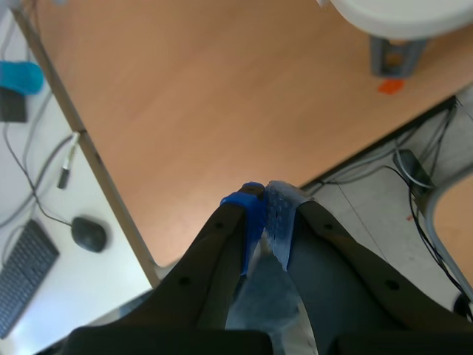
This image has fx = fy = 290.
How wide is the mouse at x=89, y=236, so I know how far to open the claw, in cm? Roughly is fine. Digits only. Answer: 5
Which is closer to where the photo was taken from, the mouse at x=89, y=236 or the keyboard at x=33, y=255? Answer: mouse
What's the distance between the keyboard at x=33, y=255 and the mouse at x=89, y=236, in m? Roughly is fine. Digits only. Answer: 0.23
